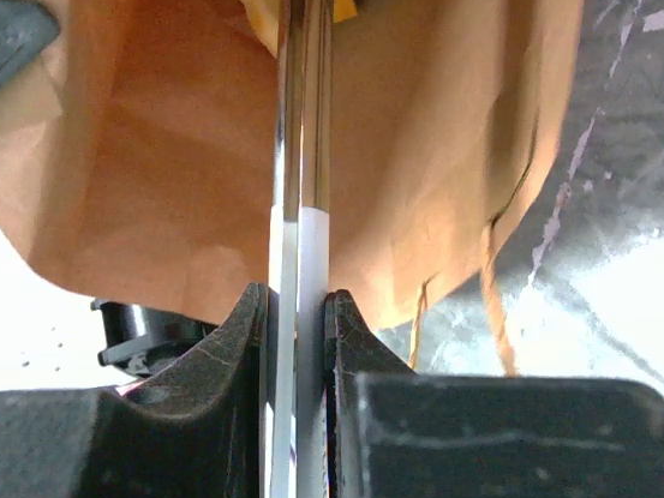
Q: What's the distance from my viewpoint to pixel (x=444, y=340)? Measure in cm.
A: 29.2 cm
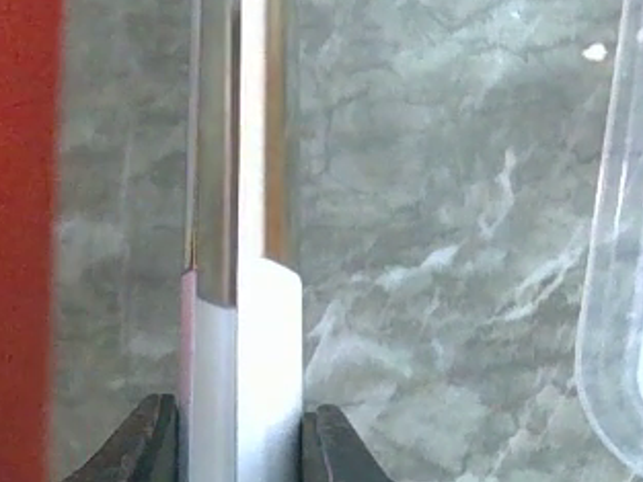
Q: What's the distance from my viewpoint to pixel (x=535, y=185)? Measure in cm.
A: 19.8 cm
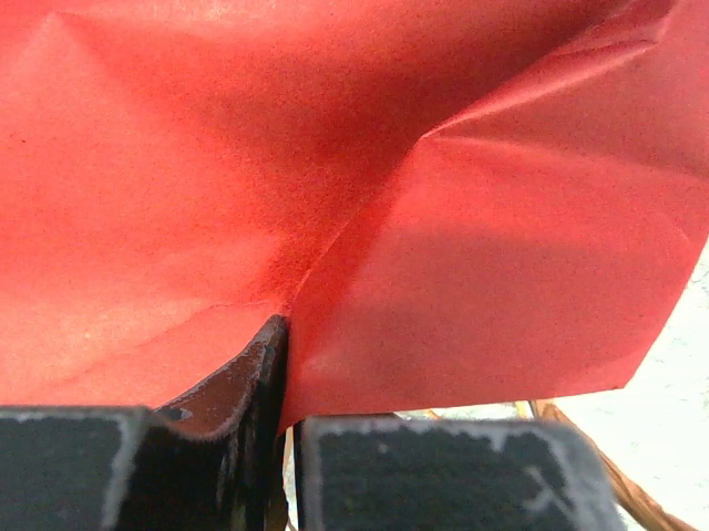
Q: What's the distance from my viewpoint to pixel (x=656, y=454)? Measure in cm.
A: 33.2 cm
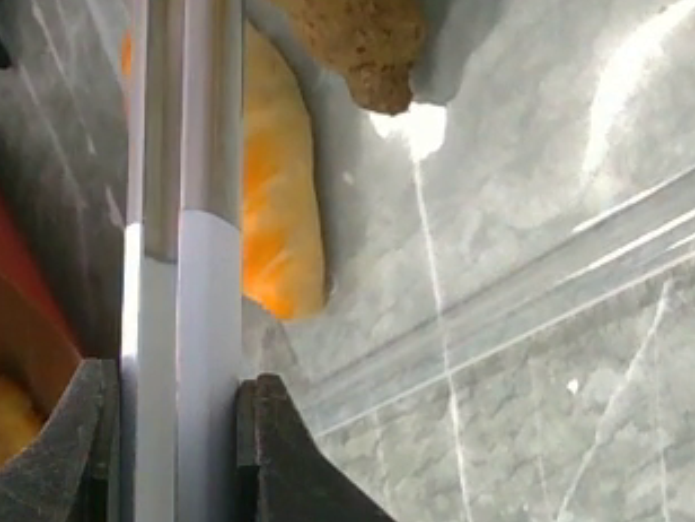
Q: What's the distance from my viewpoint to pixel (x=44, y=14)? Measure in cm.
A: 50.5 cm
